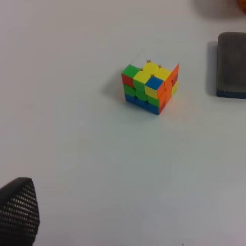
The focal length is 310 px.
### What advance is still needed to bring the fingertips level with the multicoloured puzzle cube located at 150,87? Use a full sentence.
The approach depth from the fingertips to the multicoloured puzzle cube located at 150,87 is about 20.5 centimeters.

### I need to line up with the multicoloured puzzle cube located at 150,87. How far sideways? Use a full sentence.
The side-to-side move that centers the gripper on the multicoloured puzzle cube located at 150,87 is 0.7 centimeters to the left.

